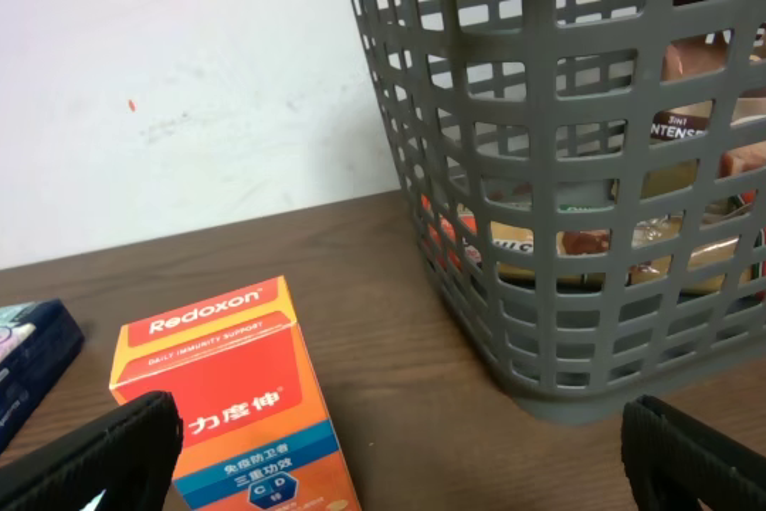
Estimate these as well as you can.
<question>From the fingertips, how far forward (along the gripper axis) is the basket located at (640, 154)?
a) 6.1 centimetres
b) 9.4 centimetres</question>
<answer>b)</answer>
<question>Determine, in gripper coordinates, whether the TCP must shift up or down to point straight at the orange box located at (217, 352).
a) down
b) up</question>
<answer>a)</answer>
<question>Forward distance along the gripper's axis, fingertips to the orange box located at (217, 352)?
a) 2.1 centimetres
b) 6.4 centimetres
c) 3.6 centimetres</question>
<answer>b)</answer>
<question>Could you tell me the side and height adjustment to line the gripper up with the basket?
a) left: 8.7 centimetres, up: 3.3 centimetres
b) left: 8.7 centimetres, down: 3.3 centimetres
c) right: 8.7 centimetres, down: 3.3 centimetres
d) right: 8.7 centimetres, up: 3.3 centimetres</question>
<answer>d)</answer>
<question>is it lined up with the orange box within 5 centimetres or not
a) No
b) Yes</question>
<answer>a)</answer>
